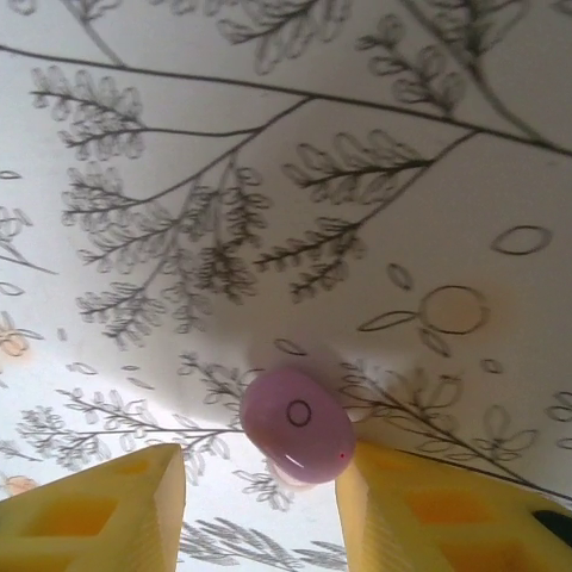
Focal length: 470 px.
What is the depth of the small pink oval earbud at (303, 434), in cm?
8.1
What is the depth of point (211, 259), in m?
0.08
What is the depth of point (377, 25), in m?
0.05
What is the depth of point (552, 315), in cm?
6.5
